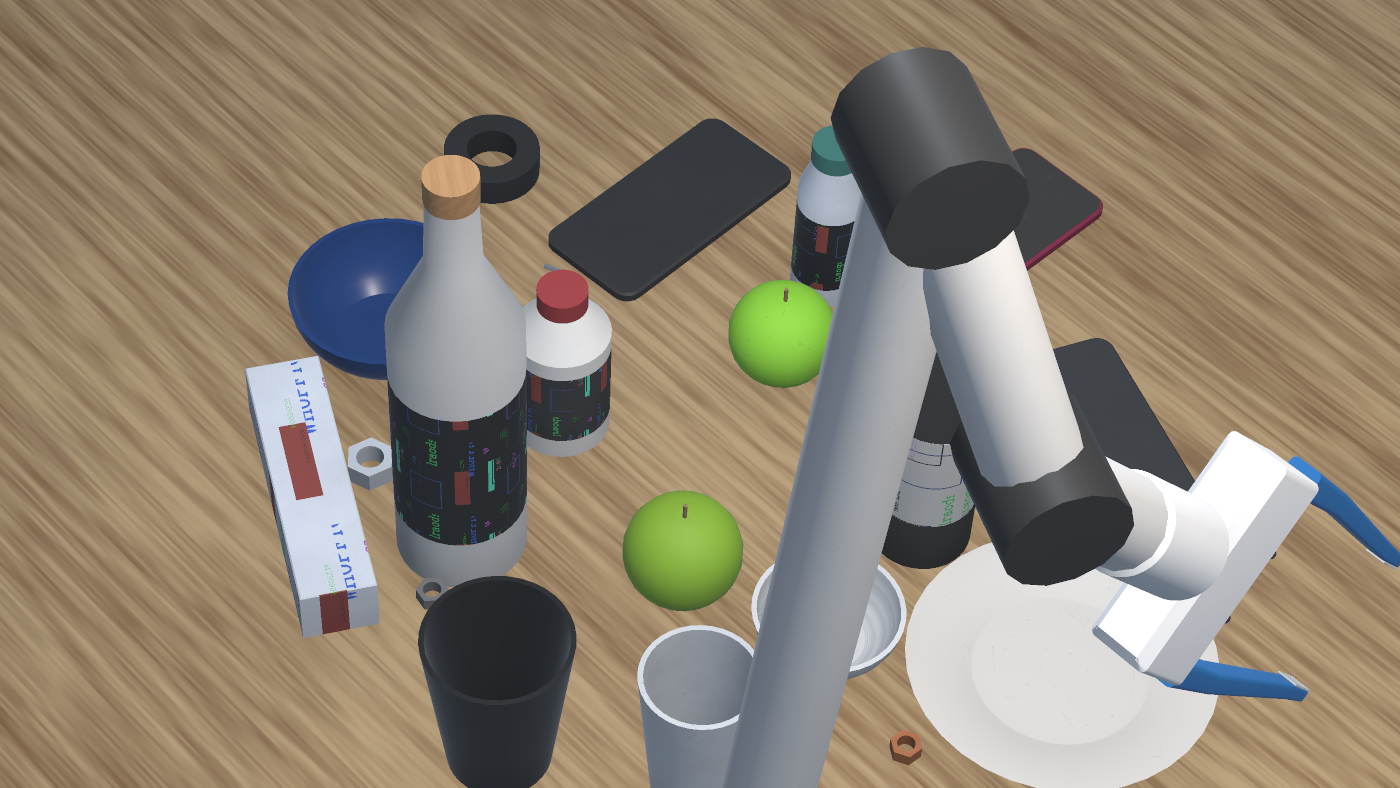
[request] How far apart are the surface at (457, 746) and the nut near (370, 453) in real space, point to point in m? Reply in plain English.
[reply] Best guess: 0.24 metres.
[request] I want the depth gap: how far behind the surface at (775, 638) is the nut near (370, 453) in m? Reply in plain English.
[reply] Around 0.56 metres, I think.
[request] Please report the distance between the lens and the surface at (1198, 256). Report lengths in m. Reply in plain English.
[reply] 2.03 metres.
